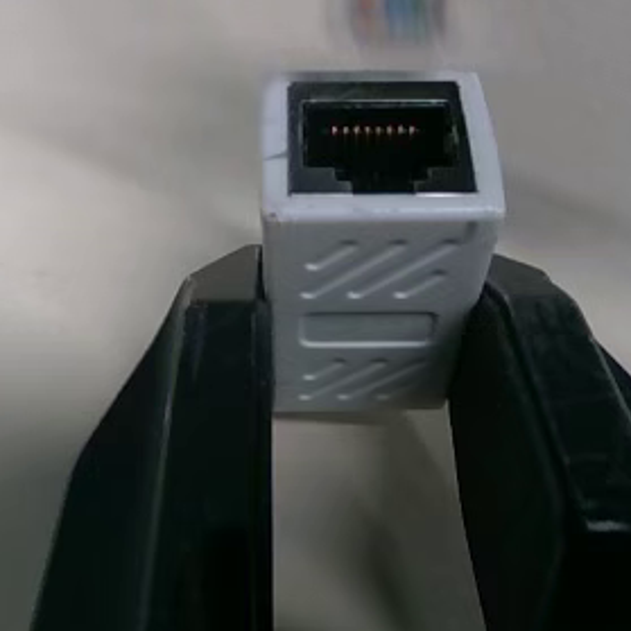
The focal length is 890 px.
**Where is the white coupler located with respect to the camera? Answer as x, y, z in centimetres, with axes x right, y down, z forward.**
[0.9, 0.0, 7.8]

